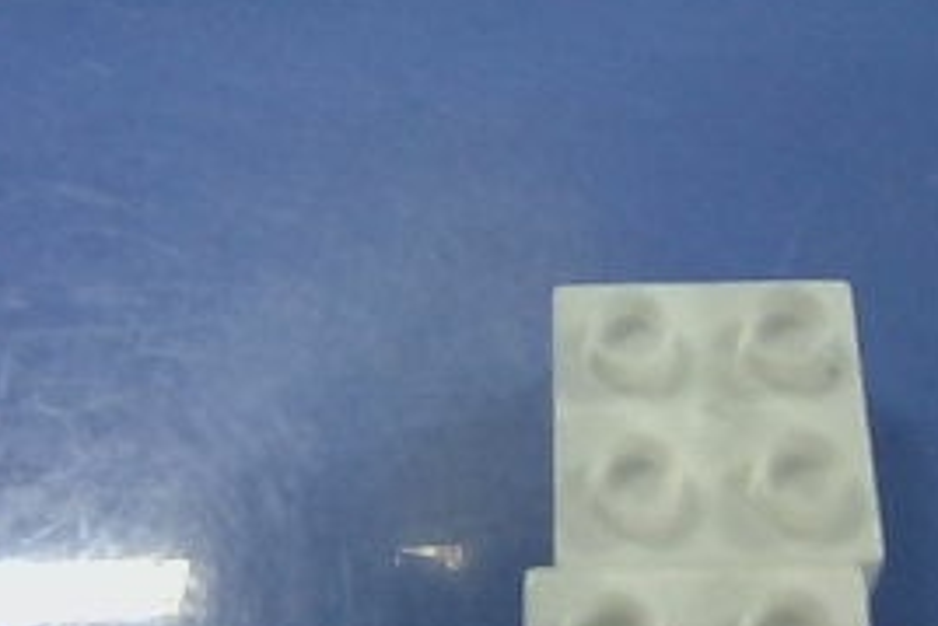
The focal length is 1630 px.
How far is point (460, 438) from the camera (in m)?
0.19
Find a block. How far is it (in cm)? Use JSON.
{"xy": [715, 442], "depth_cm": 16.3}
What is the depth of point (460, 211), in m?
0.20
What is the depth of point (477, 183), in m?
0.21
